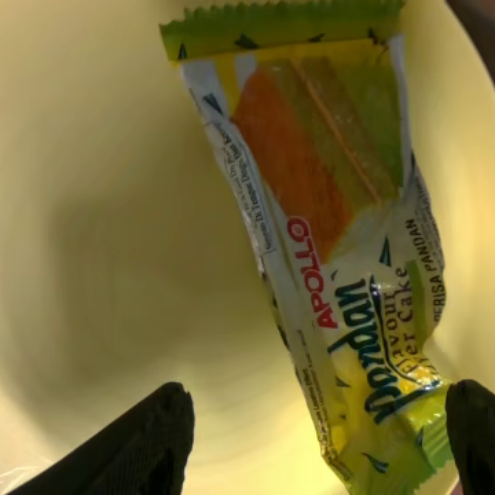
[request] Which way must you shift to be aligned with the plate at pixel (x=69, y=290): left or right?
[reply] I'd say left.
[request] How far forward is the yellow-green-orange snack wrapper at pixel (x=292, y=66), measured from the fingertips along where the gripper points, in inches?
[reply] About 1.5 in, forward only.
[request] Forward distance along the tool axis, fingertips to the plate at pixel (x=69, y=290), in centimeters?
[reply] 1.9 cm in the pointing direction.
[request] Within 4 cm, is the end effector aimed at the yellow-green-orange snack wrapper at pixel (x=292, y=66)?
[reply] no
